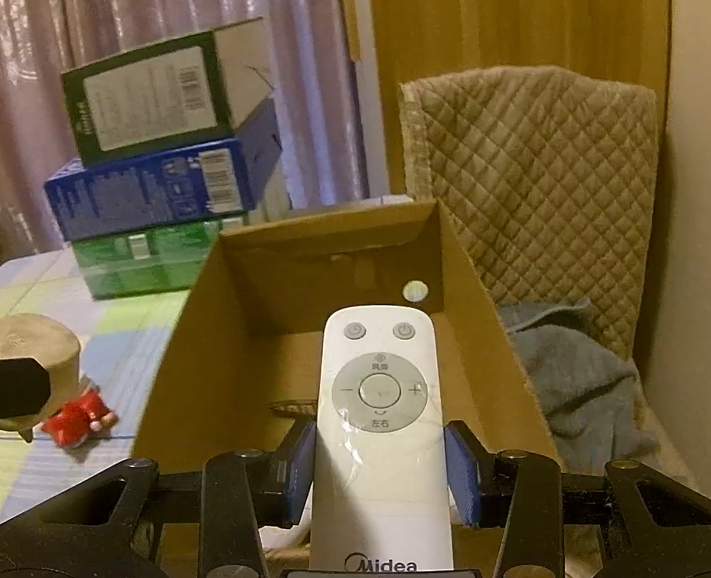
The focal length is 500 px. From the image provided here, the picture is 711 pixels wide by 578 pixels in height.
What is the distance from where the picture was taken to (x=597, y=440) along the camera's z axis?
648 millimetres

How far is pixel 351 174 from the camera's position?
5.356 ft

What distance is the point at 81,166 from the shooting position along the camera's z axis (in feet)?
1.853

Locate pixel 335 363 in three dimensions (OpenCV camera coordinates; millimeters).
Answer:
(-7, 24, 161)

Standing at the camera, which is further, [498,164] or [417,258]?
[498,164]

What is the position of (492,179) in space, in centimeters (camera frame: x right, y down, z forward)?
(20.1, -16.3, 72.0)

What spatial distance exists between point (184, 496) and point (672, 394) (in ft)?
3.270

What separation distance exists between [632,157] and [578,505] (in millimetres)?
772

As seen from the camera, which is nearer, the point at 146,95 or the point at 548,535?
the point at 548,535

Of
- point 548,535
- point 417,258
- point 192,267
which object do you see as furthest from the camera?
point 192,267

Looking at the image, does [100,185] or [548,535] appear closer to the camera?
[548,535]

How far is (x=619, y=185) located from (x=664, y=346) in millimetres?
357

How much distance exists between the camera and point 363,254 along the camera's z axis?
0.481m

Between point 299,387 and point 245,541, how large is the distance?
0.403 meters

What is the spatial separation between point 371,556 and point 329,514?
1.6 centimetres

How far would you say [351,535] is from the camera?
12.1cm

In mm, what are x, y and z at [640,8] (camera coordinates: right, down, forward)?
(454, -464, 637)

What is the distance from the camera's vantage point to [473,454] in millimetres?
110

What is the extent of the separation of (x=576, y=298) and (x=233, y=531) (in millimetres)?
831

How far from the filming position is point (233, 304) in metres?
0.481

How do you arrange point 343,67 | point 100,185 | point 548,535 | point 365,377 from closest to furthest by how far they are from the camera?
point 548,535 < point 365,377 < point 100,185 < point 343,67

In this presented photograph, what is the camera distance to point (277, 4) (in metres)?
1.336

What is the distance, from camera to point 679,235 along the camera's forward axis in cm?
76.4
